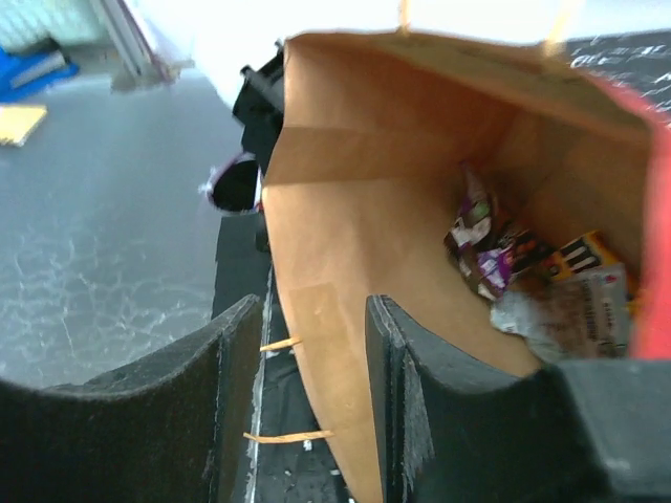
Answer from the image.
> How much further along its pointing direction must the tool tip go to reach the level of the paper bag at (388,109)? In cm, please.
20.9
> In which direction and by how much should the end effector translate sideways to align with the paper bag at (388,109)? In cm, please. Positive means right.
5.2
